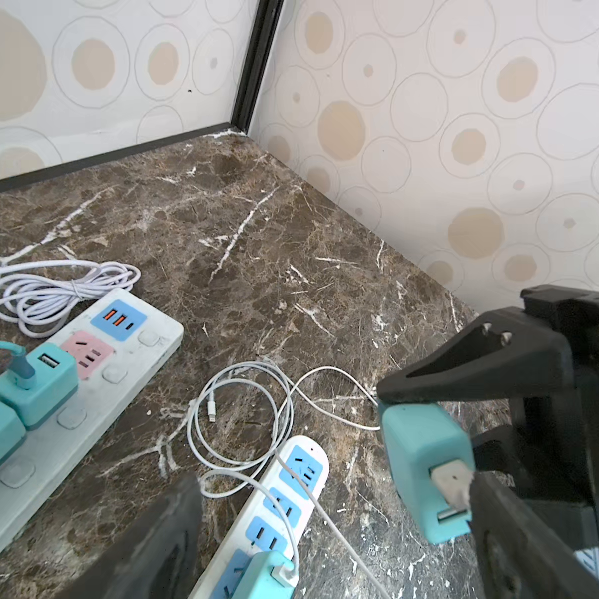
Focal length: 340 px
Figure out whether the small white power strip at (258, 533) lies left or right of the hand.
Left, I think.
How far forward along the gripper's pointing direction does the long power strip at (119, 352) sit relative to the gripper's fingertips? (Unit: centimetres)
Close to 18.3 cm.
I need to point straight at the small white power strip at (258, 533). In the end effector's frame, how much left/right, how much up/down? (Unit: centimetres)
To center the small white power strip at (258, 533) on the tool axis, the gripper moves 6.2 cm to the left and 18.8 cm down.
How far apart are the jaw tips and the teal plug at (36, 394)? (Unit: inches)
It's 9.0 in.
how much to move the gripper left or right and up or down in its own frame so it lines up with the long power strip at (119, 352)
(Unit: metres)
The alignment correction needed for the long power strip at (119, 352) in the gripper's own frame is 0.193 m to the left and 0.086 m down.
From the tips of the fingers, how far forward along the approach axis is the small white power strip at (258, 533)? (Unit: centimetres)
About 9.6 cm.
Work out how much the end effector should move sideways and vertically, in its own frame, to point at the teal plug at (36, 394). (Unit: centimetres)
In the gripper frame, pointing the fingers straight at the teal plug at (36, 394) calls for a shift of 19.4 cm to the left and 6.0 cm down.
